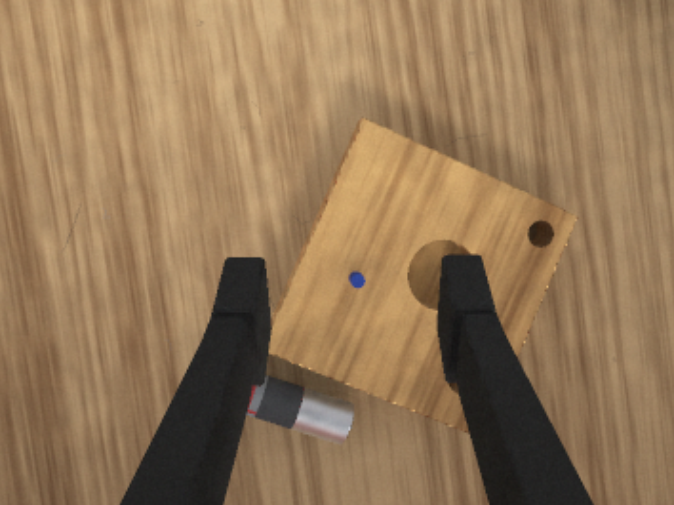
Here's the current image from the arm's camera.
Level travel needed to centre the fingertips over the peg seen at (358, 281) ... 0.6 in
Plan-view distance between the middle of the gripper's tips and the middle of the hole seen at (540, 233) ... 2.9 in
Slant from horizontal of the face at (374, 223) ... 0 deg
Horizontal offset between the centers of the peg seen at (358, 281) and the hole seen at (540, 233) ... 2.6 in
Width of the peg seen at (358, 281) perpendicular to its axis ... 0.2 in
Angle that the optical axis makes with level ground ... 82 deg
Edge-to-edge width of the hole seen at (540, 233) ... 0.4 in
